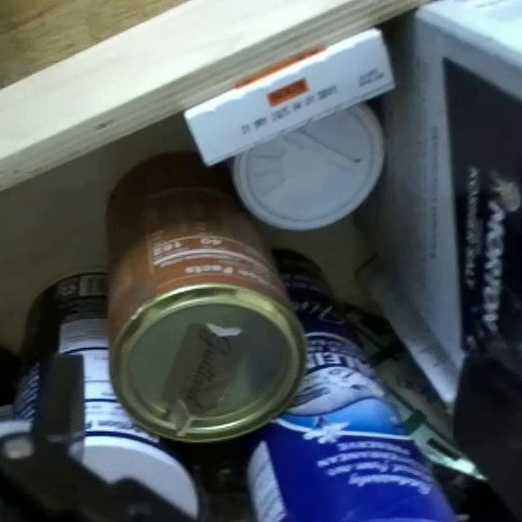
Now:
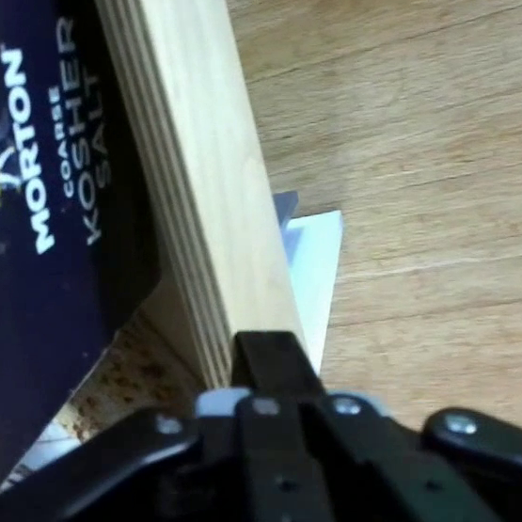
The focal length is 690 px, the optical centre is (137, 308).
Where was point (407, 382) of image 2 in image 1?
hidden
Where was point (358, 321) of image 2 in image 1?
hidden
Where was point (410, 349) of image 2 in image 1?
hidden
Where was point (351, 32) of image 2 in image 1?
out of view
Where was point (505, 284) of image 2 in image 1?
hidden
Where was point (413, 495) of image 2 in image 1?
on the gripper
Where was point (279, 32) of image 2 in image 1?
out of view
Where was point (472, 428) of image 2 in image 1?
on the gripper
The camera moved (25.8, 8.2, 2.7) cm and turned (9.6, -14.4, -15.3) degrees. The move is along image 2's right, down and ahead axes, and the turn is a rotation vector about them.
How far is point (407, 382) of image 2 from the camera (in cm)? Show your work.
In image 1: hidden, so can't triangulate
Depth by eye ≈ 154.4 cm
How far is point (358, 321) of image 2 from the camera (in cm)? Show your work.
In image 1: hidden, so can't triangulate
Depth by eye ≈ 152.1 cm
